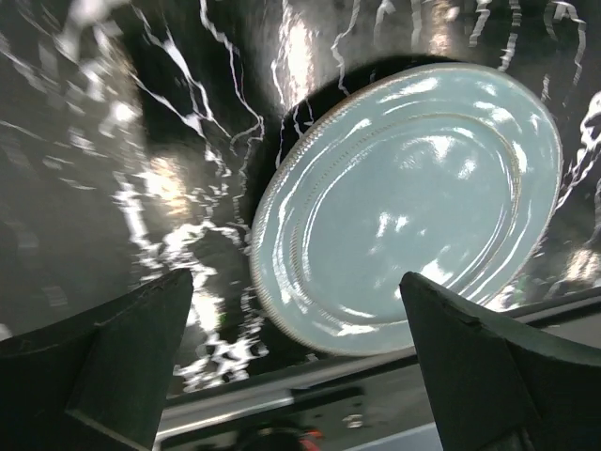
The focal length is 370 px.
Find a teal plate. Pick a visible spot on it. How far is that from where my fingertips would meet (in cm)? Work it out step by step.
Where the fingertips would meet: at (297, 276), depth: about 14.9 cm
Teal plate: at (428, 174), depth: about 24.6 cm
Forward = object depth - fingertip depth = 24.6 - 14.9 = 9.7 cm
Right of the fingertips: about 8.7 cm
Down from the fingertips: about -5.6 cm
Total distance = sqrt(forward^2 + right^2 + down^2) = sqrt(9.7^2 + 8.7^2 + (-5.6)^2) = 14.2 cm
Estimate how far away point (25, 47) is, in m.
0.16
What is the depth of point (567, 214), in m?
0.30
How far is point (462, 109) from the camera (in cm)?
21.2
